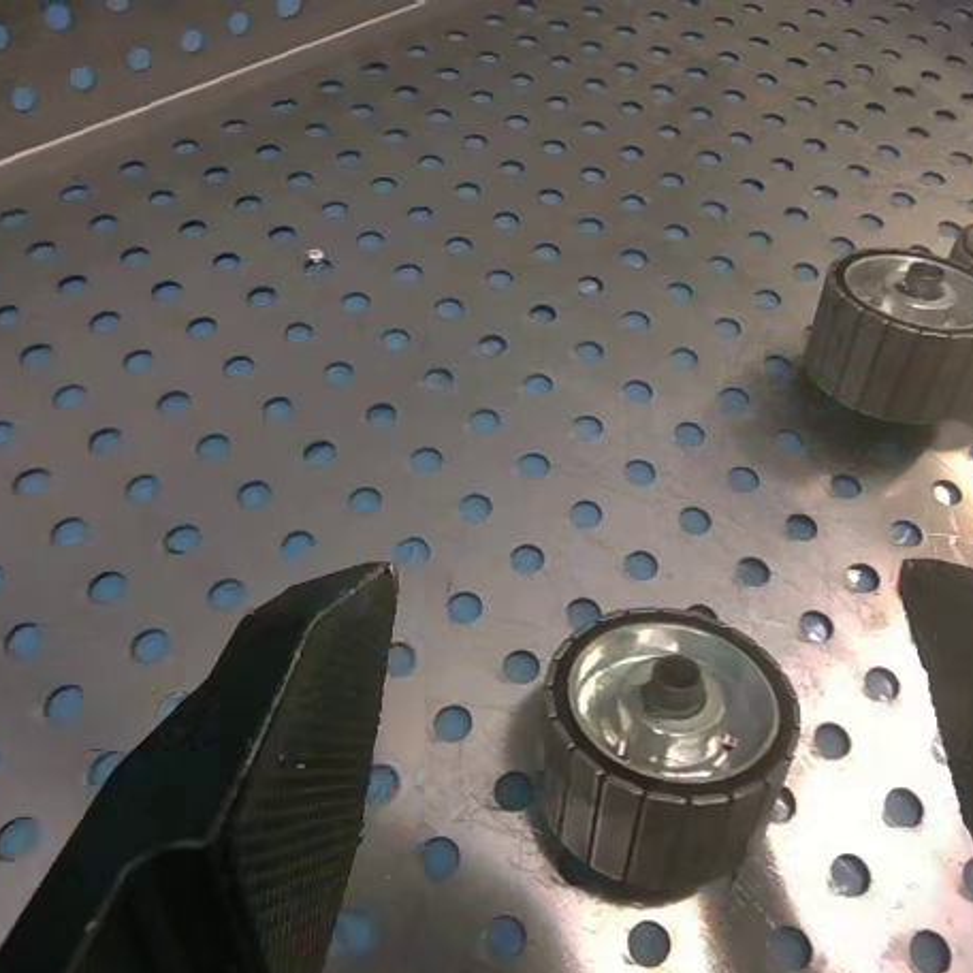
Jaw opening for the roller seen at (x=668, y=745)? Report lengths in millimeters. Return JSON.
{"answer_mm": 33}
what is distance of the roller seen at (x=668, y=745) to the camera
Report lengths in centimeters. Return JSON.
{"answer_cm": 11.3}
